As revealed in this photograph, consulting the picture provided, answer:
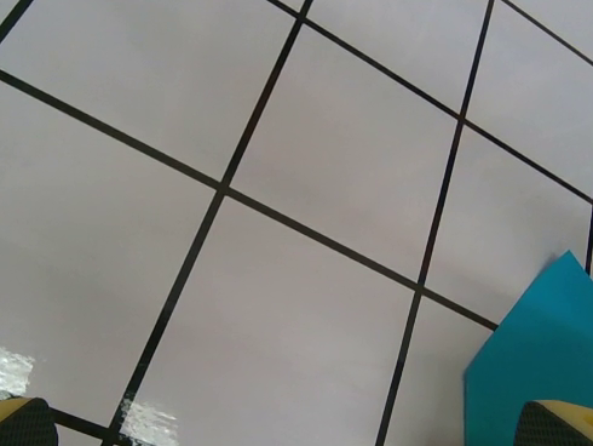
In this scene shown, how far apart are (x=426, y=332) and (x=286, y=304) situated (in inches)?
2.68

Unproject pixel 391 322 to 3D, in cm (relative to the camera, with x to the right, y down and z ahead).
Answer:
(4.1, 4.4, 20.8)

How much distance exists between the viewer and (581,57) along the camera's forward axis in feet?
1.05

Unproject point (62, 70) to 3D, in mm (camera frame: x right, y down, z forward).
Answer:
(-90, -59, 183)

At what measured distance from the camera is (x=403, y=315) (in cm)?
21.2

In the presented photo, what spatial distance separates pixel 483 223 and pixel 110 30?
0.19m

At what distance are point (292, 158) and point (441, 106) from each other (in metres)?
0.10

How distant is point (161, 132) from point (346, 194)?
8.4 cm

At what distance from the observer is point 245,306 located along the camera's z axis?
0.18 metres

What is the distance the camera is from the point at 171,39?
20.6 cm

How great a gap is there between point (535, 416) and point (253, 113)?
0.531 ft

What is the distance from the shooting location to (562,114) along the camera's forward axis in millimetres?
295

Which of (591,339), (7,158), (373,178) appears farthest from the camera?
(591,339)

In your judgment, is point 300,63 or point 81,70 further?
point 300,63

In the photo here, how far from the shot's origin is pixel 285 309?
0.626 ft

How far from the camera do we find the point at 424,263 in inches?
8.81

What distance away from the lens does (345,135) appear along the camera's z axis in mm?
227

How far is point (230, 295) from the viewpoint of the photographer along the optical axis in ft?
0.60

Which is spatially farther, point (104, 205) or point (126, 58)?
point (126, 58)

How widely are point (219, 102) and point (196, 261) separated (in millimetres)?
70

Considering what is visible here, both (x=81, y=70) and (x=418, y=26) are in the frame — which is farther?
(x=418, y=26)

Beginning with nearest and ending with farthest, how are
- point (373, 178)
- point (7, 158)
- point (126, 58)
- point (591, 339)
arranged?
point (7, 158)
point (126, 58)
point (373, 178)
point (591, 339)

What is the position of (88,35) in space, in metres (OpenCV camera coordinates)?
(-0.083, -0.075, 0.192)
